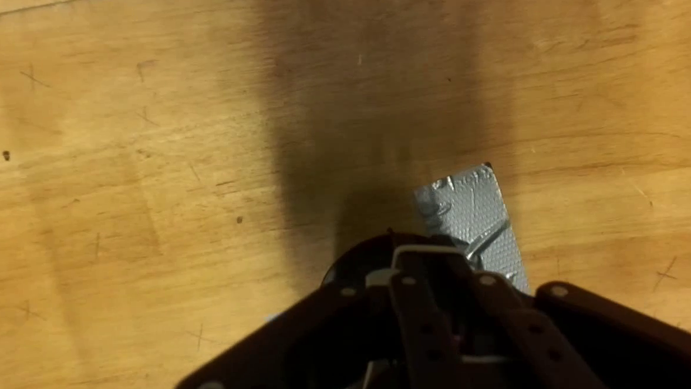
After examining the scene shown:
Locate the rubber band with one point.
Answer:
[428,248]

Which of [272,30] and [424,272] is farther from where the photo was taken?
[272,30]

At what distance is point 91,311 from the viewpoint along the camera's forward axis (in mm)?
276

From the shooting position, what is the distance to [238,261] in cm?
26.8

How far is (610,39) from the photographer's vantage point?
236mm

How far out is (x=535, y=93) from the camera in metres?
0.24

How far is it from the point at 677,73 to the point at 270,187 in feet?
0.78

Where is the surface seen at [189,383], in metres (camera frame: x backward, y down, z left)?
(-0.086, 0.038, 0.031)

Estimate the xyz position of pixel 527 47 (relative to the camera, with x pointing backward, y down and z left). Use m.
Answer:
(-0.238, -0.080, -0.100)

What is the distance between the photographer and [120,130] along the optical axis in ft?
0.83

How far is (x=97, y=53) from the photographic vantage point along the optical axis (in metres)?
0.24

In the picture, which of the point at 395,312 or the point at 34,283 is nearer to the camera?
the point at 395,312

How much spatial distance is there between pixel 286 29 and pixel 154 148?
0.339 ft

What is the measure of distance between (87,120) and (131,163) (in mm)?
34

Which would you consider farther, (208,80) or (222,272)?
(222,272)

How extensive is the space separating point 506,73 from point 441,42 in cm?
4.0

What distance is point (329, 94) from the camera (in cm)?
24.6

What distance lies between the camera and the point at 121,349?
0.923 feet
